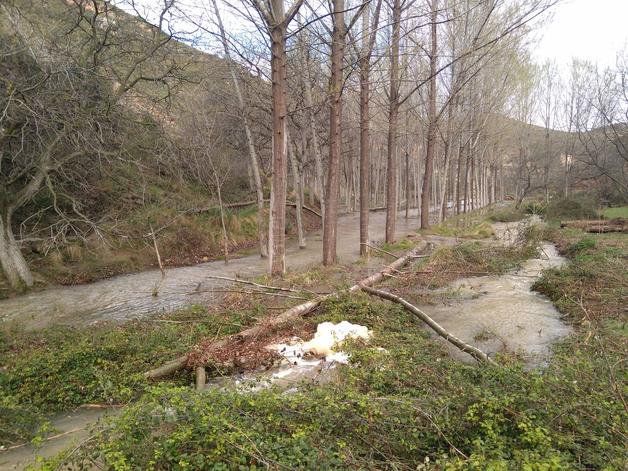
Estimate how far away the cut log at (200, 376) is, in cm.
512.5
